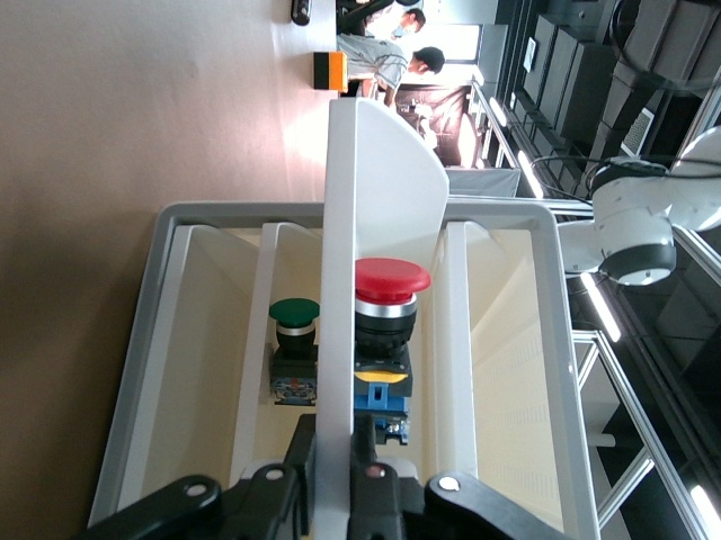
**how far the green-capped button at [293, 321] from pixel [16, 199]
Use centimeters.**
Approximately 17.2 centimeters

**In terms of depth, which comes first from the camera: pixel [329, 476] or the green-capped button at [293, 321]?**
Pixel [329, 476]

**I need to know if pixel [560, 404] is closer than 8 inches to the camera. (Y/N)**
N

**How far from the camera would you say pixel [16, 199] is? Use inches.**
Approximately 7.8 inches

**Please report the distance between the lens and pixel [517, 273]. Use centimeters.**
Approximately 36.3 centimeters

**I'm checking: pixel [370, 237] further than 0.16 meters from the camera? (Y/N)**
Y

